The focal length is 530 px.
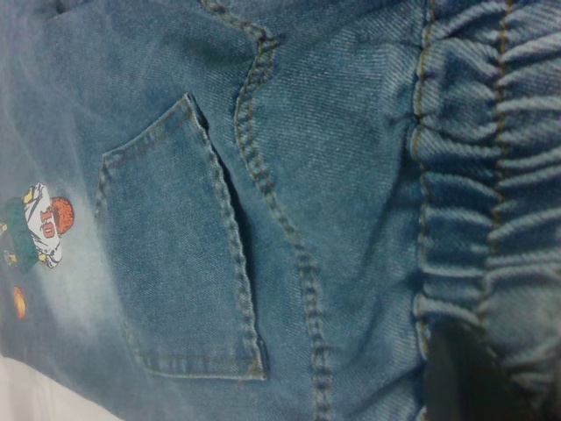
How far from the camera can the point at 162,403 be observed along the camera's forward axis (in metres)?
0.278

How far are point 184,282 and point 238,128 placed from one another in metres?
0.098

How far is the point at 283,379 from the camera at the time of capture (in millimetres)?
199

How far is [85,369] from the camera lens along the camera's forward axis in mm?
356

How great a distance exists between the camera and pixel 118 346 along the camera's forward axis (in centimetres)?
31.0

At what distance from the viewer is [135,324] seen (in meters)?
0.289

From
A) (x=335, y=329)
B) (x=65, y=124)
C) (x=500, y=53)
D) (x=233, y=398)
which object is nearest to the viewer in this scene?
(x=500, y=53)

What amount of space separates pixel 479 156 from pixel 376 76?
0.033 metres

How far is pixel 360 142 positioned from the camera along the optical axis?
0.472ft

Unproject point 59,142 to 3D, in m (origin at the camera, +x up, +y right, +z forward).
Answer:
(0.044, -0.131, 0.326)

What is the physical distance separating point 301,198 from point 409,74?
0.050 meters

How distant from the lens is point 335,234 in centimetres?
15.9

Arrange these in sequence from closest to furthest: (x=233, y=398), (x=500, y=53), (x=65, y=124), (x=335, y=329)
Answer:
(x=500, y=53), (x=335, y=329), (x=233, y=398), (x=65, y=124)

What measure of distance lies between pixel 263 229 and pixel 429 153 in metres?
0.077

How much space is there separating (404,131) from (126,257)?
0.192 meters

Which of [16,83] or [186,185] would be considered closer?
[186,185]

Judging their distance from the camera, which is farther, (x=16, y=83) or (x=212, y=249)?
(x=16, y=83)

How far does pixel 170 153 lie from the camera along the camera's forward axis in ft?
0.784

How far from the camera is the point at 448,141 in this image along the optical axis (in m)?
0.130

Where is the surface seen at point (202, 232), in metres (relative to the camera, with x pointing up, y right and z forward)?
(-0.008, -0.032, 0.232)

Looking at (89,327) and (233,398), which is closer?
(233,398)

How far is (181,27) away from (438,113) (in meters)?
0.118

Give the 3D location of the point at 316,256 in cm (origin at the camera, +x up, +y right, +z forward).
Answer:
(-1.3, 1.3, 17.1)
